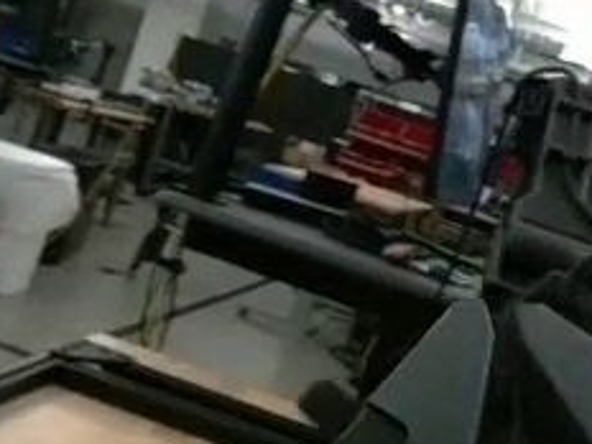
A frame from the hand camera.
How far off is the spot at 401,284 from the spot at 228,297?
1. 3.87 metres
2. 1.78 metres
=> 1. 3.87 metres
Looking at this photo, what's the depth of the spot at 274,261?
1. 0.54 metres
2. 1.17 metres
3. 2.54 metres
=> 2. 1.17 metres
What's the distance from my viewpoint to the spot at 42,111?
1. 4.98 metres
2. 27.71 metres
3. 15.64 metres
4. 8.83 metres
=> 1. 4.98 metres
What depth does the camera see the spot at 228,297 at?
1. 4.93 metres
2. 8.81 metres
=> 1. 4.93 metres
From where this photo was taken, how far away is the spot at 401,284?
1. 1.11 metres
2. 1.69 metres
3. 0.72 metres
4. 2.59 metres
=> 1. 1.11 metres
